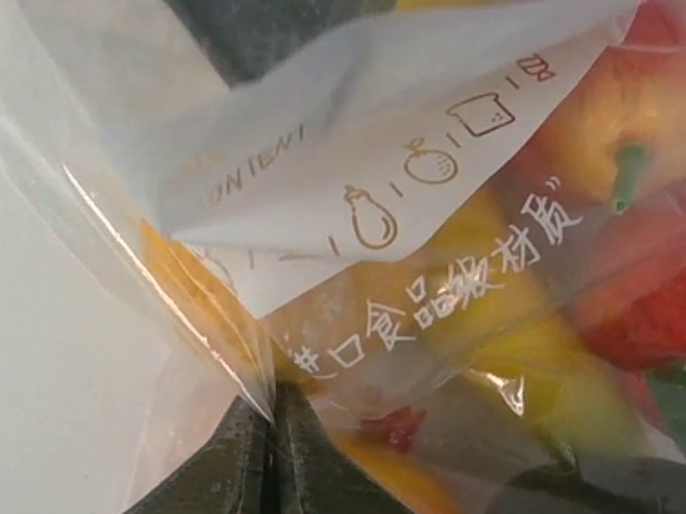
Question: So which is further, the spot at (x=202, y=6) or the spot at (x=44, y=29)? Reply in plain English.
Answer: I think the spot at (x=44, y=29).

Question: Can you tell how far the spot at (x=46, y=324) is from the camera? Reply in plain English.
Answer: Maybe 19.3 cm.

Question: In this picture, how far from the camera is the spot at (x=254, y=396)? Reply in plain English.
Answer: 12.8 cm.

